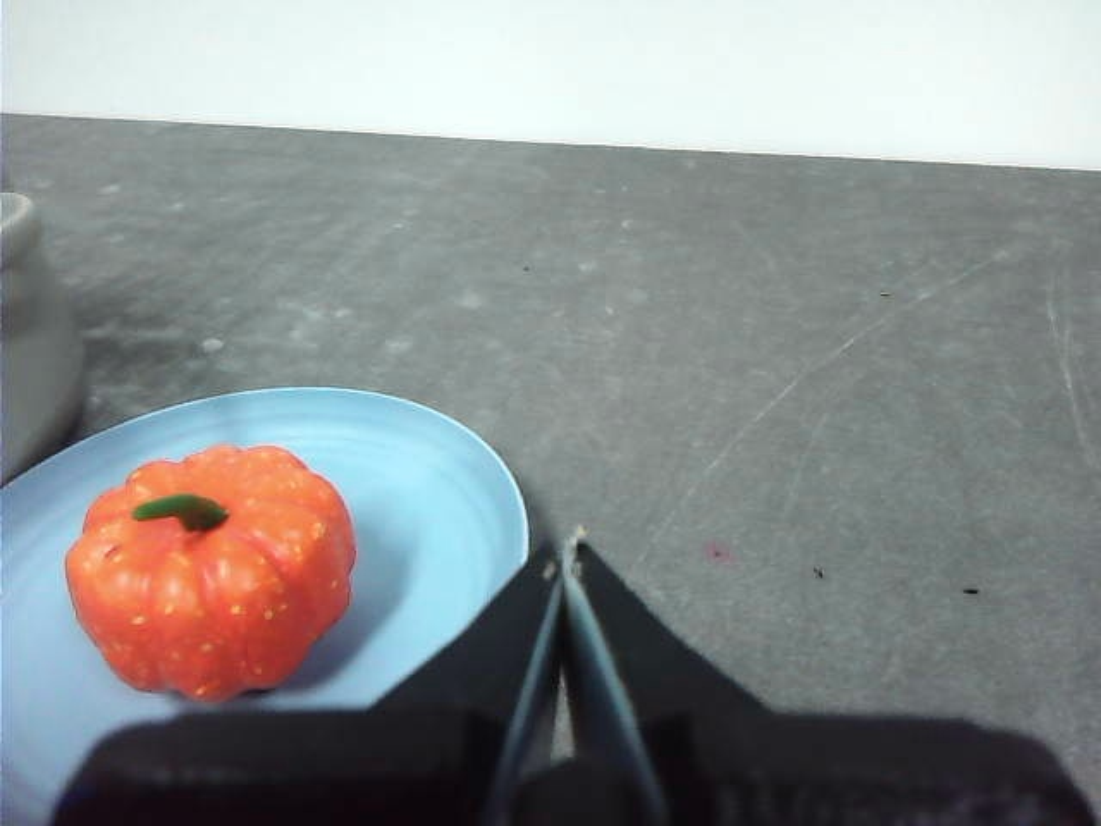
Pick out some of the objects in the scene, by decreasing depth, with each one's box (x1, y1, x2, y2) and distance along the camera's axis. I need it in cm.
light blue plate: [2, 389, 528, 826]; 30.2 cm
gray ceramic pot: [0, 193, 83, 482]; 29.9 cm
orange toy pumpkin: [65, 446, 356, 700]; 21.6 cm

